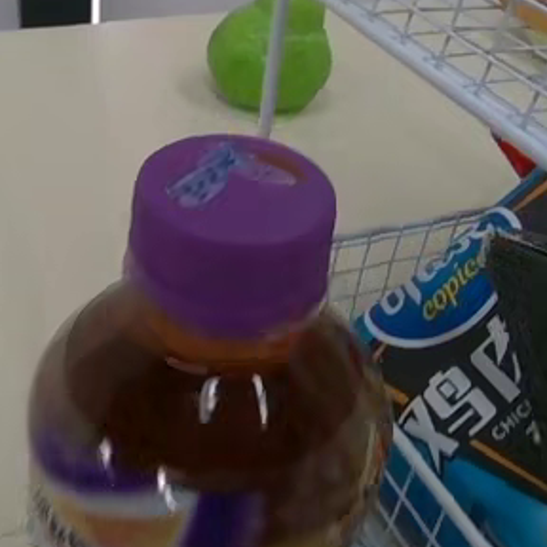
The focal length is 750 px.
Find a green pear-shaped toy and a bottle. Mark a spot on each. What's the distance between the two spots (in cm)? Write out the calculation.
Green pear-shaped toy: pixel (240, 37), depth ~ 44.5 cm
Bottle: pixel (211, 413), depth ~ 10.7 cm
Difference across the image ~ 12.4 cm
Depth difference = 44.5 - 10.7 = 33.8 cm
Total distance = sqrt(difference across the image**2 + depth difference**2) = sqrt(12.4**2 + 33.8**2) = 36.0 cm
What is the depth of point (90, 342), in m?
0.12
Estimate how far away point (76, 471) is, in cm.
11.2
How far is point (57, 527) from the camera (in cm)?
11.8
